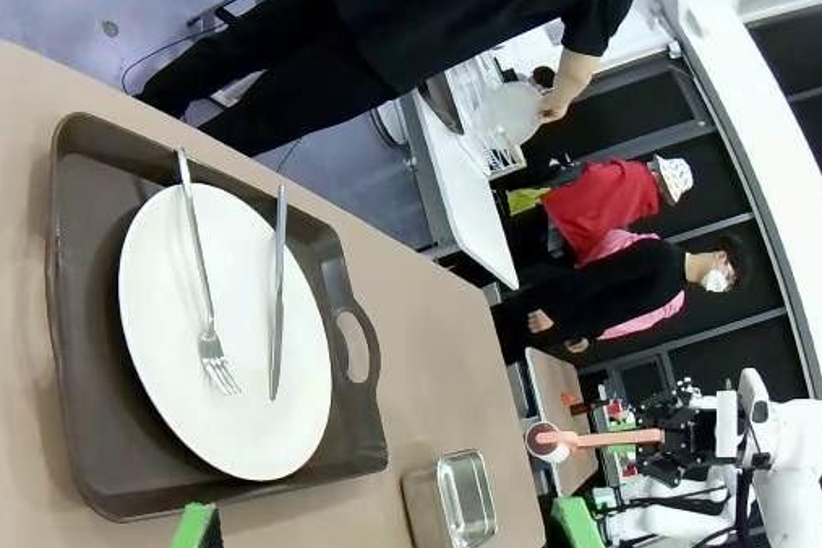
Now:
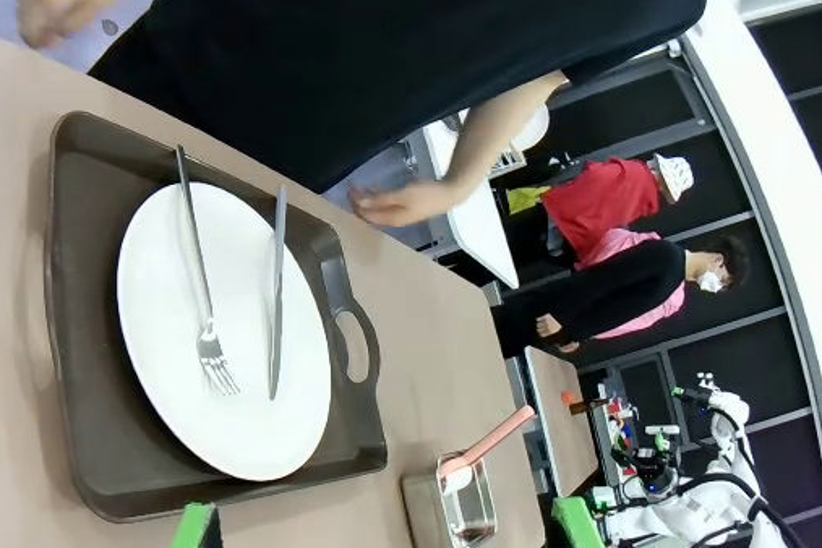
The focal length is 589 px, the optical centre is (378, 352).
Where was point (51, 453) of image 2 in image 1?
[52, 452]
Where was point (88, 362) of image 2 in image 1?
[89, 362]
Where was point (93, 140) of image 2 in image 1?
[94, 141]
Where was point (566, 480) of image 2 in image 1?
[566, 481]
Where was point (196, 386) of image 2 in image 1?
[197, 386]
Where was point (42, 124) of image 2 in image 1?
[44, 125]
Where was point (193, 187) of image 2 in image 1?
[195, 188]
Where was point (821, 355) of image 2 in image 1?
[821, 356]
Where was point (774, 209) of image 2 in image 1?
[774, 211]
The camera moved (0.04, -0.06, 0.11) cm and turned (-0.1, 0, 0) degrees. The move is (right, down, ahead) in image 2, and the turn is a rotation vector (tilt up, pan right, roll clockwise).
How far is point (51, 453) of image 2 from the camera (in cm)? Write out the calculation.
Match in image 1: (52, 452)
Lens distortion: too large to triangulate
Depth by eye ≈ 31.3 cm
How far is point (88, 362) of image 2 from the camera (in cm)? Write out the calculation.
Match in image 1: (89, 362)
Lens distortion: too large to triangulate
Depth by eye ≈ 35.8 cm
